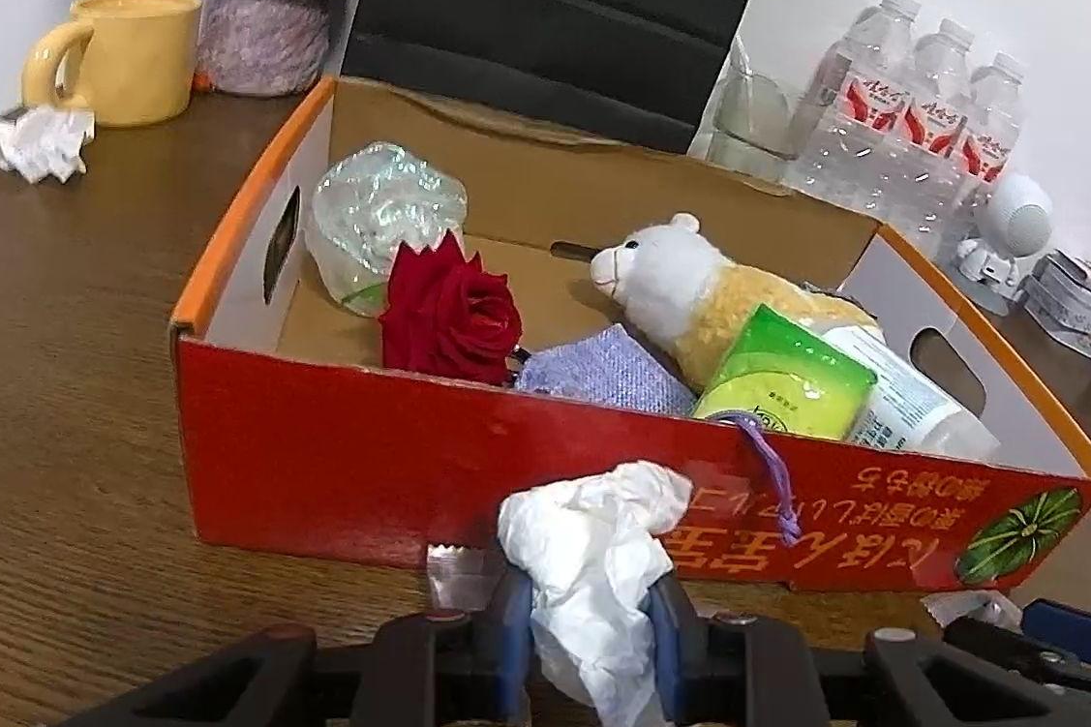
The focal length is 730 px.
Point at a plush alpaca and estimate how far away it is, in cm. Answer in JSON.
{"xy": [680, 289], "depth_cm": 30.4}
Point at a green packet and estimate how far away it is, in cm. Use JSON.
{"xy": [781, 373], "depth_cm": 24.0}
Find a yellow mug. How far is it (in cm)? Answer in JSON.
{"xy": [131, 45], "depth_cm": 33.7}
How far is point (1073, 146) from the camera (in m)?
0.596
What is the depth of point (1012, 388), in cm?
30.2
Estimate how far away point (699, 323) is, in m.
0.293
